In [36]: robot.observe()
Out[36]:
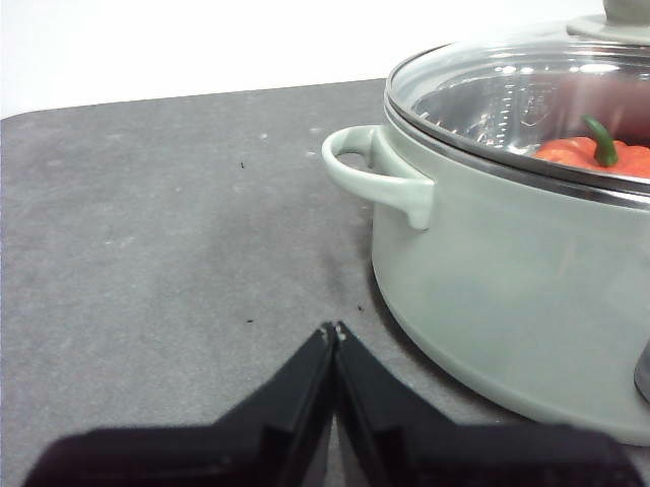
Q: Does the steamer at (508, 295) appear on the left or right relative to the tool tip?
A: Hmm, right.
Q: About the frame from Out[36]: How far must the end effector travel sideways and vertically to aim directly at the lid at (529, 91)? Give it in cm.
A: 13.7 cm right and 5.8 cm up should do it.
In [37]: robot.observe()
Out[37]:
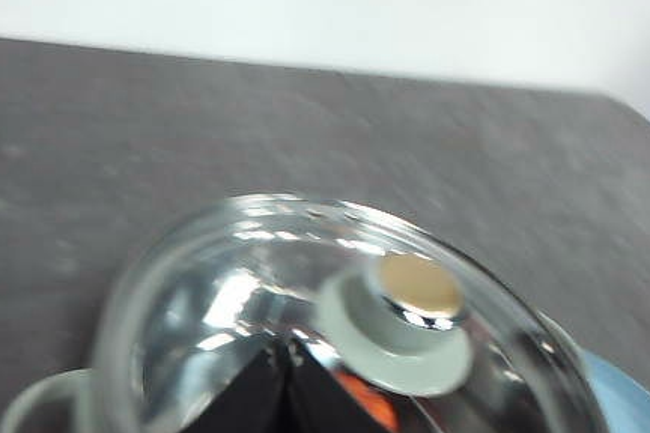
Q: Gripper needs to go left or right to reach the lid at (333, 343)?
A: right
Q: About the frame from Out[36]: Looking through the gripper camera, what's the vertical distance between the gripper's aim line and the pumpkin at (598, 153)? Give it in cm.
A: You need 3.2 cm up.
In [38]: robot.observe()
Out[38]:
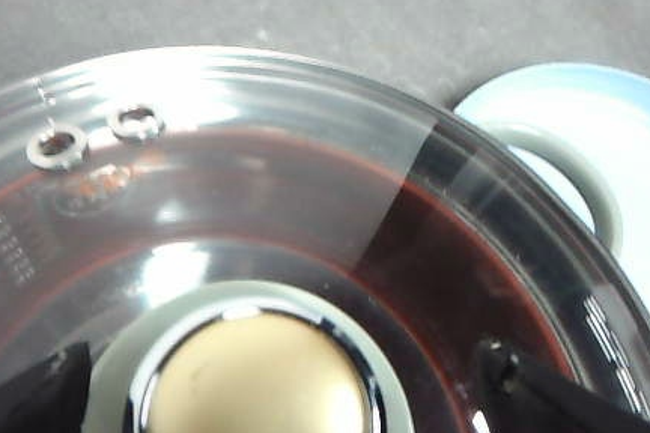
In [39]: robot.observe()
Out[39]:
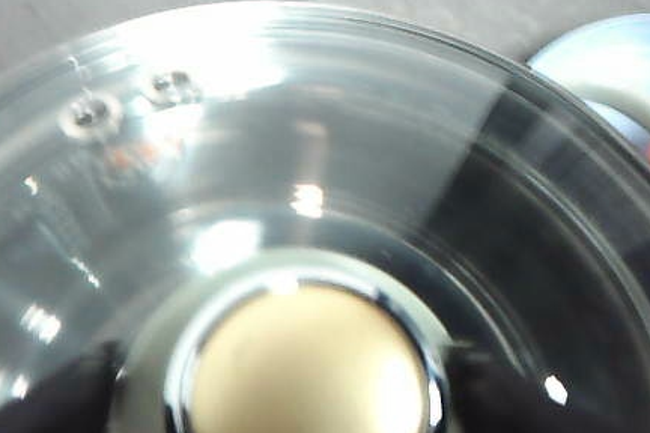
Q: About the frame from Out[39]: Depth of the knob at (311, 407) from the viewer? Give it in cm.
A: It's about 10.9 cm away.
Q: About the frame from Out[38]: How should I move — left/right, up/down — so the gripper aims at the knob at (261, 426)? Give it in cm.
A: 0.4 cm left and 0.2 cm down in the gripper's frame.
